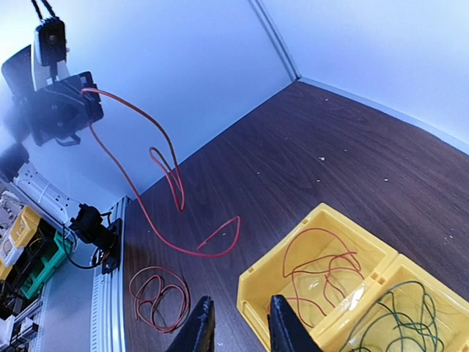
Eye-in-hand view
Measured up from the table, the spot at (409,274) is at 7.6 cm.
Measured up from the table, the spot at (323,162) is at 0.0 cm.
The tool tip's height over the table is 23.7 cm.
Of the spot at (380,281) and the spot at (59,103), the spot at (59,103) is higher.
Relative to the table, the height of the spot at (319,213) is 7.9 cm.
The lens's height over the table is 32.6 cm.
